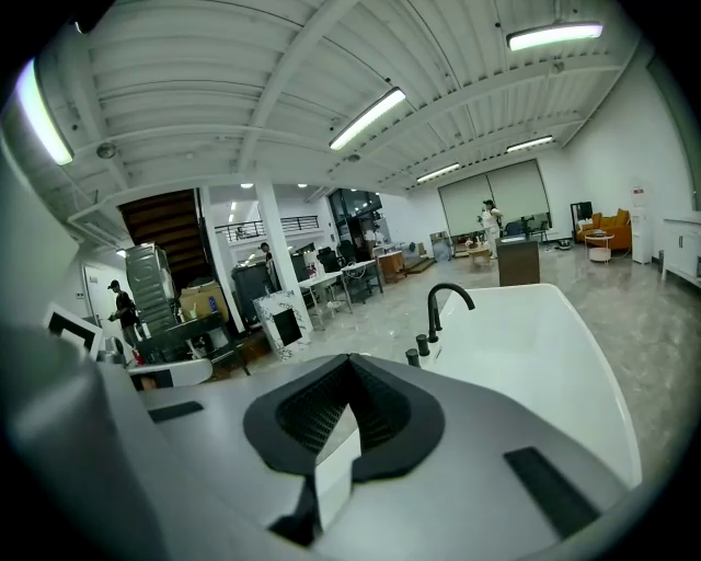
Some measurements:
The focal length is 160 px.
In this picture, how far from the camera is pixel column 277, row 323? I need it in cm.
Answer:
185.1 cm
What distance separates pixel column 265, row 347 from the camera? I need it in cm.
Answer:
211.9 cm
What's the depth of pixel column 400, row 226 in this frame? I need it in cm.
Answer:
521.9 cm
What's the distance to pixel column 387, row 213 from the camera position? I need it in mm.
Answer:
5288 mm
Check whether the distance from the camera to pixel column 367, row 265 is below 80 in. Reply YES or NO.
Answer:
NO
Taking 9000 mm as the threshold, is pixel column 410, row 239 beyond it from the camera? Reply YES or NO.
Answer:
NO
